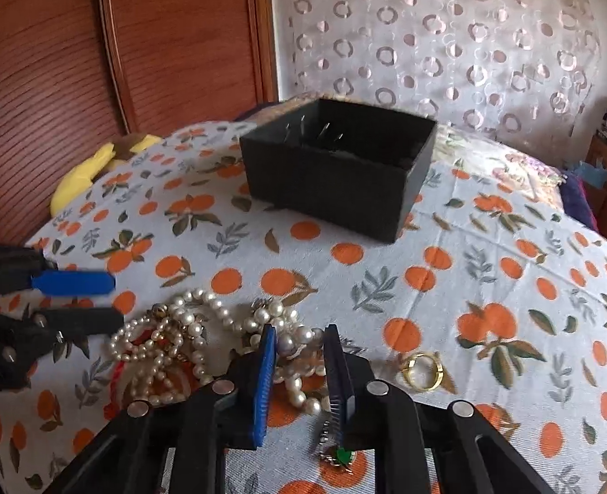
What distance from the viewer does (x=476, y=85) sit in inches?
54.97

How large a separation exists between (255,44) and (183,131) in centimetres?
101.0

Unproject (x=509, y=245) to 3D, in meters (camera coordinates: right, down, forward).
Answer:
(0.165, -0.004, 0.182)

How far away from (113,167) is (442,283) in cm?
63.0

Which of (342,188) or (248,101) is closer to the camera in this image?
(342,188)

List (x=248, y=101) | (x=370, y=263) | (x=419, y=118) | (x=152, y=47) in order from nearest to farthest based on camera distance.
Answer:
(x=370, y=263), (x=419, y=118), (x=152, y=47), (x=248, y=101)

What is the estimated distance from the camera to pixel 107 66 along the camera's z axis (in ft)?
1.89

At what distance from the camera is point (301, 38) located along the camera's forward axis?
5.760ft

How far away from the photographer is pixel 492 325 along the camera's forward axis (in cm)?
13.5

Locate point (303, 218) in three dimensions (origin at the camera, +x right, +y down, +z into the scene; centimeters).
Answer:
(0.0, -2.1, 21.2)

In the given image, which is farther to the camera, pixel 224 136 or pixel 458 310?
pixel 224 136

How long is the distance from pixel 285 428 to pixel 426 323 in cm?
9.3

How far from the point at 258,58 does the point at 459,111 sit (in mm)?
1381

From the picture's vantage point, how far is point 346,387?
0.08 metres

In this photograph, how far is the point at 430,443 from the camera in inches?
2.32

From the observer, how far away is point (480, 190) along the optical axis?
235mm

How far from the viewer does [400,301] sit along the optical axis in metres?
0.15
